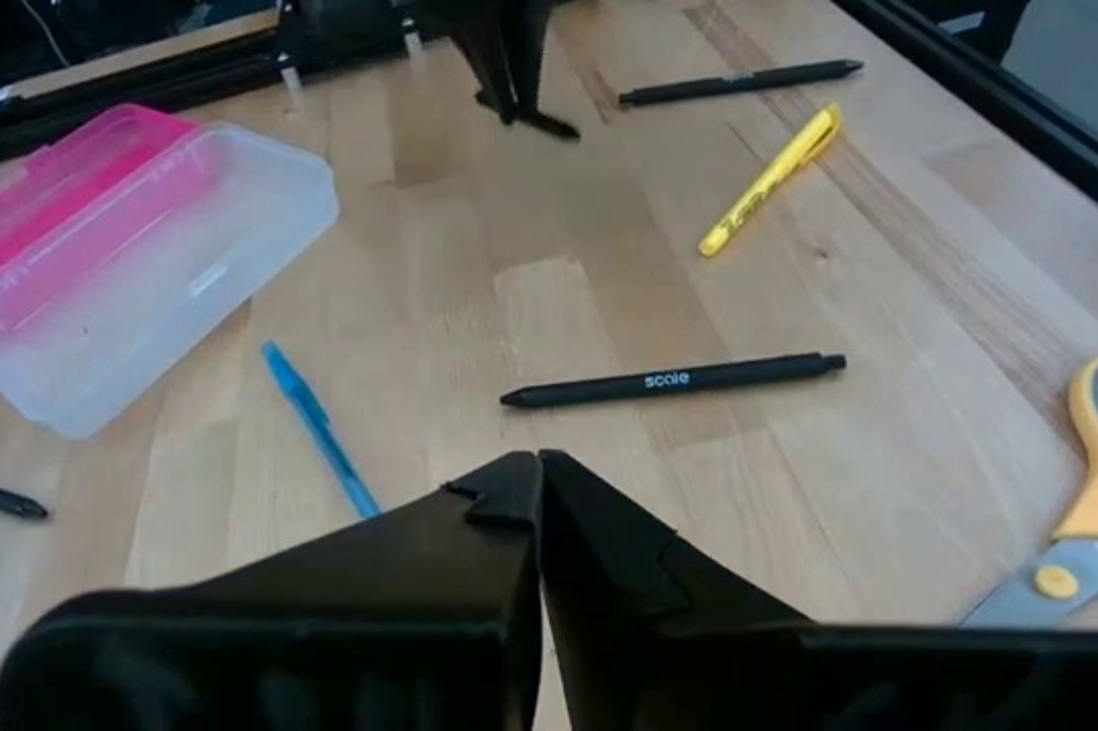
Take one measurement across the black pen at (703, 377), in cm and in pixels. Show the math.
Actual size ≈ 14.6 cm
Edge pixels: (500, 402), (845, 361)
Size in pixels = √((845 - 500)² + (402 - 361)²) = 347 px
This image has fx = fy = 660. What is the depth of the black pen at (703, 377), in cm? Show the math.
Distance = focal length · actual size / size in pixels = 660 · 14.6 / 347 = 27.8 cm
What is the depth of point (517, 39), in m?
0.327
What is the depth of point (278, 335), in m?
0.365
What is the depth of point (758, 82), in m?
0.414
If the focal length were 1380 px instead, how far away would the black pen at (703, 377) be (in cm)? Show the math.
Distance = focal length · actual size / size in pixels = 1380 · 14.6 / 347 = 58.1 cm
